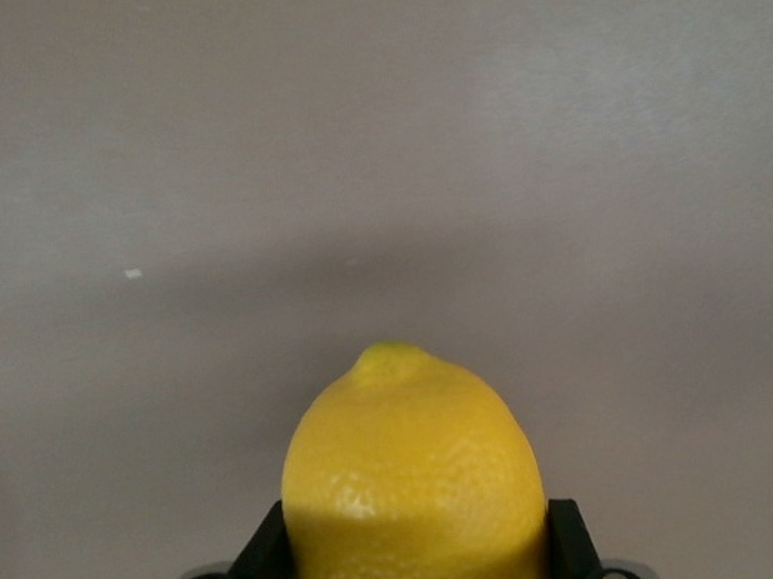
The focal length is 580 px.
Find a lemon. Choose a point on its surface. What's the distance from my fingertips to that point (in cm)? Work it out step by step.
Where the fingertips would meet: pixel (426, 521), depth ≈ 16.4 cm
Lemon: pixel (416, 502), depth ≈ 12.3 cm
Forward = object depth − fingertip depth = 12.3 − 16.4 = -4.1 cm
Right of the fingertips ≈ 0.1 cm
Down from the fingertips ≈ -1.9 cm
Distance = √(forward² + right² + down²) = √((-4.1)² + 0.1² + (-1.9)²) = 4.5 cm
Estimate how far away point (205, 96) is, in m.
0.283
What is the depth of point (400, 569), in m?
0.122
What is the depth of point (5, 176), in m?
0.294
